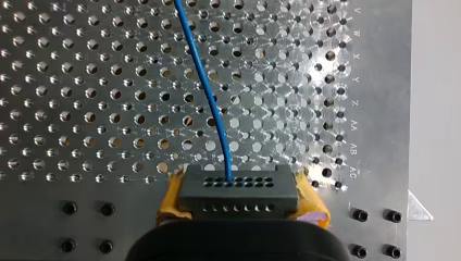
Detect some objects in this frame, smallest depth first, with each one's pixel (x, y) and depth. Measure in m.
1. black screw: [69, 245], 0.268 m
2. black screw: [70, 208], 0.269 m
3. black screw: [107, 246], 0.270 m
4. black screw: [108, 209], 0.270 m
5. black screw: [393, 215], 0.280 m
6. black screw: [361, 215], 0.281 m
7. white triangular piece: [416, 211], 0.301 m

